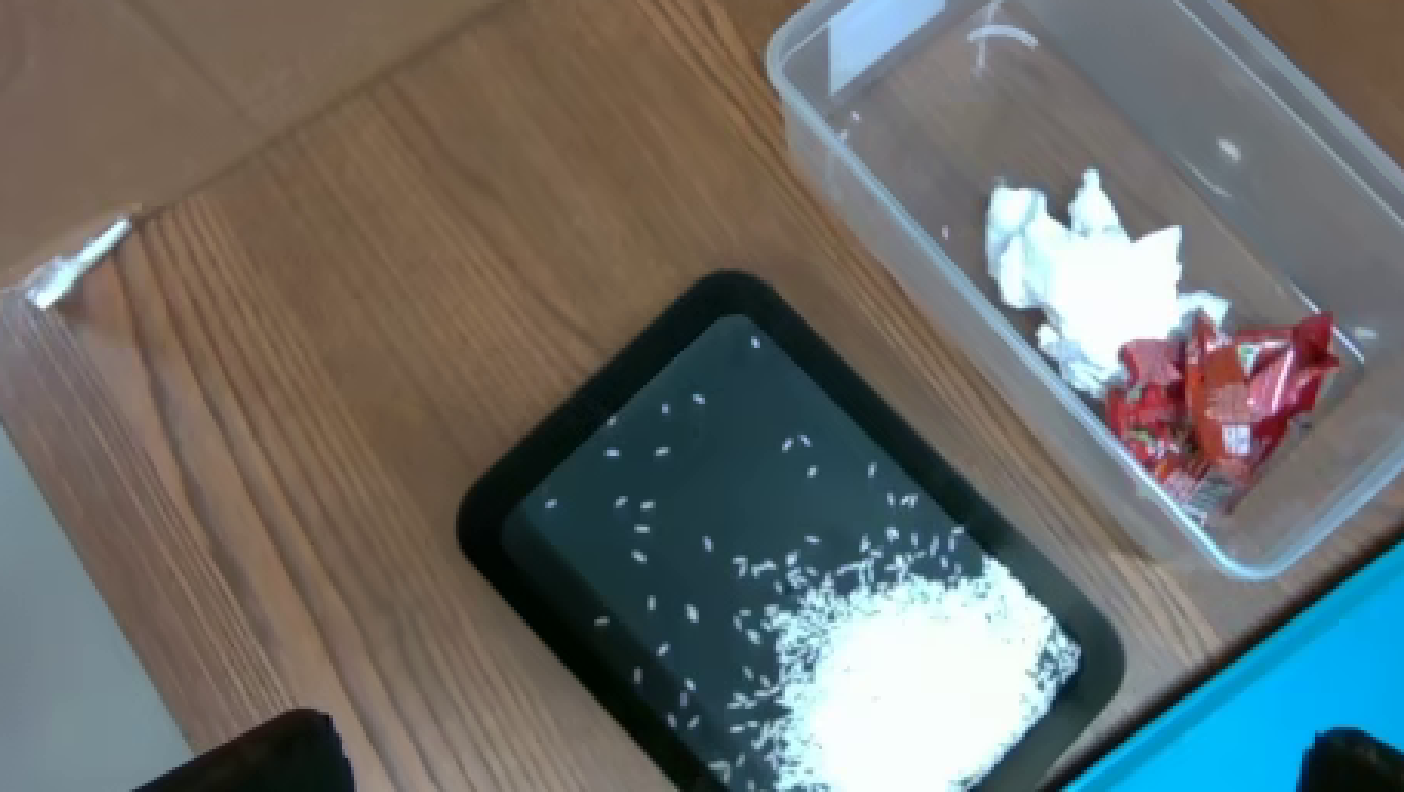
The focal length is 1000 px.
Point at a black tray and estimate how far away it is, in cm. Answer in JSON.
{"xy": [792, 460], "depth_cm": 49.8}
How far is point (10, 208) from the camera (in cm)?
45.7
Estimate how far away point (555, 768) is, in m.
0.47
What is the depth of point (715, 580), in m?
0.48
